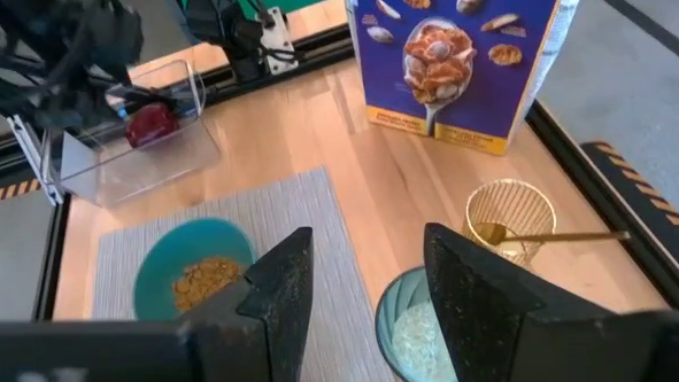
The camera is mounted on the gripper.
Roughly how far is point x=442, y=86 from point x=398, y=199 in the actual scene?
A) 155 mm
B) 306 mm
C) 79 mm
Answer: A
between point x=672, y=149 and point x=198, y=166 which is further from camera
A) point x=672, y=149
B) point x=198, y=166
Answer: A
What's the depth of point x=442, y=86 in this frame?
A) 235 mm
B) 911 mm
C) 463 mm
D) 120 mm
Answer: C
Which is farther from the spot the photo was taken from, point x=436, y=191 or point x=259, y=280?
A) point x=259, y=280
B) point x=436, y=191
Answer: B
